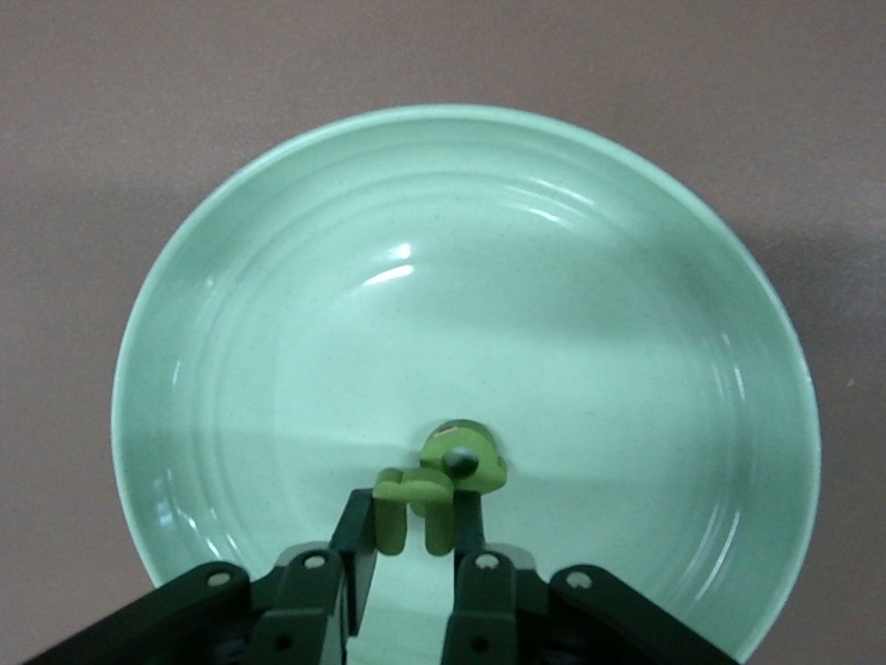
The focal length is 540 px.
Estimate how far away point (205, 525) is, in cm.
17.9
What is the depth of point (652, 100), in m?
0.15
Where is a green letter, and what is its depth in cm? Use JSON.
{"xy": [414, 503], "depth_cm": 15.4}
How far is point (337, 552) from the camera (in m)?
0.12
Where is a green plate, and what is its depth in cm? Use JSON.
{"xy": [248, 277], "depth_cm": 16.4}
